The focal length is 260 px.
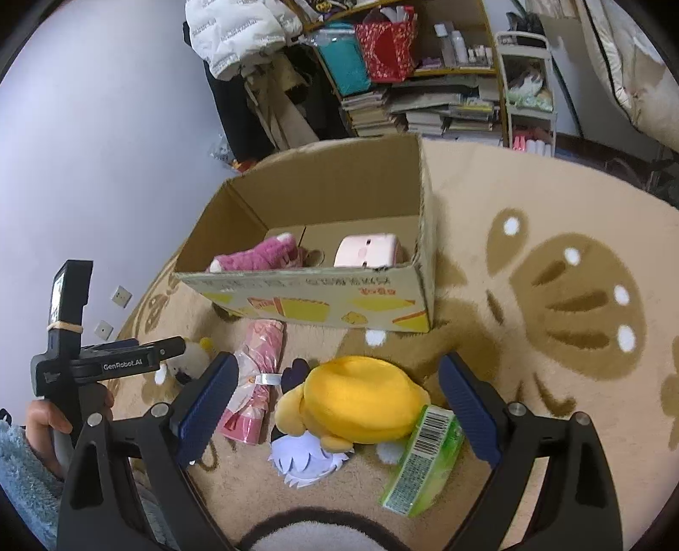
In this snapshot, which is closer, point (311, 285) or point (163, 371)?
point (311, 285)

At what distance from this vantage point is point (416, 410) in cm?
15.1

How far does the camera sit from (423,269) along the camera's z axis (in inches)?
6.04

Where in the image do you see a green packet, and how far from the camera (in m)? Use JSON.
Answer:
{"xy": [425, 459], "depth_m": 0.124}

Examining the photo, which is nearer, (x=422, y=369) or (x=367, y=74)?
(x=422, y=369)

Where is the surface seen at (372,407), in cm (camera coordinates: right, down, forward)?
(2.1, 8.1, 14.8)

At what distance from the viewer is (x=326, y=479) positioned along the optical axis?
0.577 ft

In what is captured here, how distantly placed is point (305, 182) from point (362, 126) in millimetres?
948

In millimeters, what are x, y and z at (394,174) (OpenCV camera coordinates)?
(55, -102, 248)

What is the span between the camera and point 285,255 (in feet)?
0.883

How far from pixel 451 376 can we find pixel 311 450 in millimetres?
125

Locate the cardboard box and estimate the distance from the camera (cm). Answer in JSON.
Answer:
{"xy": [314, 297], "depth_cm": 20.3}

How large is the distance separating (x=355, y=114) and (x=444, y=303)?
41.33 inches

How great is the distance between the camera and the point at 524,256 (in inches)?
8.53

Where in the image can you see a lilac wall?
(105, 148)

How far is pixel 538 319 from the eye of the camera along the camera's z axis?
0.592 feet

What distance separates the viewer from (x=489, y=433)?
2.41 inches

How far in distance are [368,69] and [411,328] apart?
3.224 feet

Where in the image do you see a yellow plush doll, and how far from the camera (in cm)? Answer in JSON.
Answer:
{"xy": [357, 404], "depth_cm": 14.8}

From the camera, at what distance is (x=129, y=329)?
45.2 cm

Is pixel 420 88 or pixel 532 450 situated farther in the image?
pixel 420 88

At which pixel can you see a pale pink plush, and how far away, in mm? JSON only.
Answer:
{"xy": [367, 253], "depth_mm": 219}
